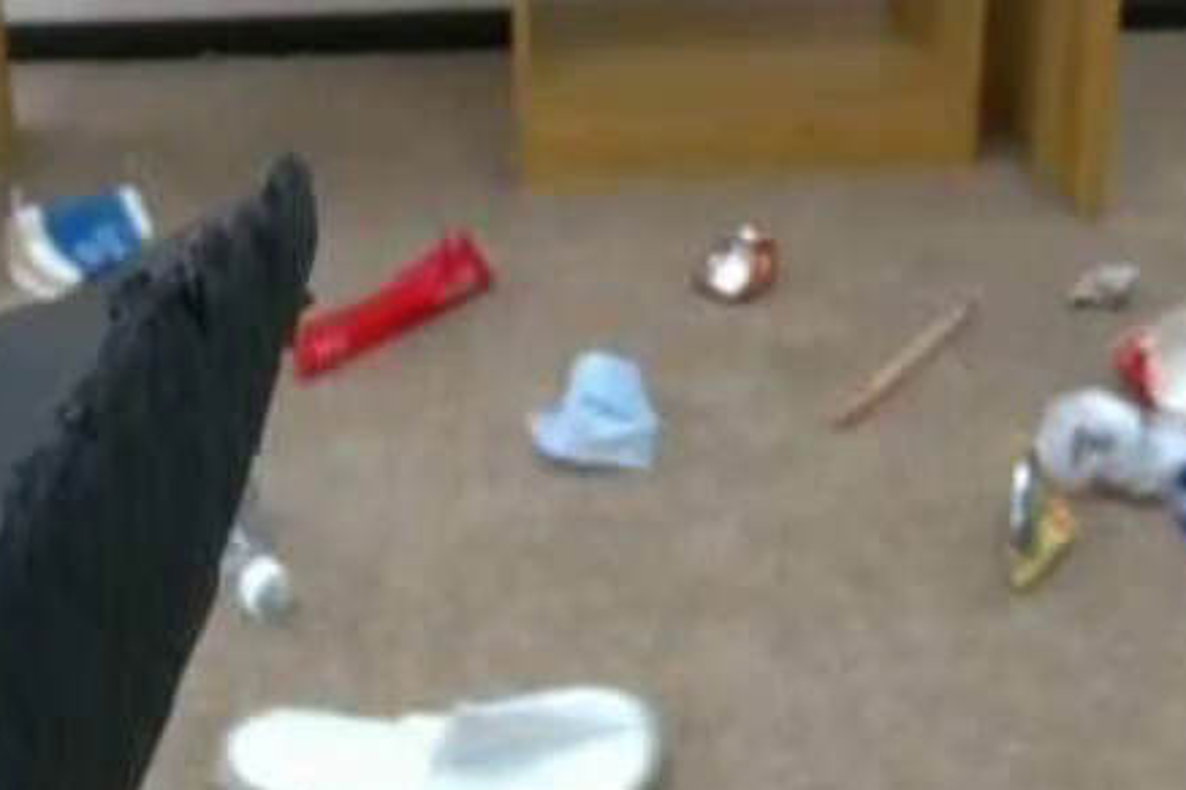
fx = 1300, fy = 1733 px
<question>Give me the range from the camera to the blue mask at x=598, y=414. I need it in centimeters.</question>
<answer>It's about 108.5 cm away.</answer>
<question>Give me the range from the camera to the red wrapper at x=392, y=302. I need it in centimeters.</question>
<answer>It's about 125.6 cm away.</answer>
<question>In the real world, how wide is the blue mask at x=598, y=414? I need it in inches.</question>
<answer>The blue mask at x=598, y=414: about 4.0 in.</answer>
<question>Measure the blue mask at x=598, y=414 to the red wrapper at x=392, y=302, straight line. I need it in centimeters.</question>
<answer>Approximately 28.6 cm.</answer>
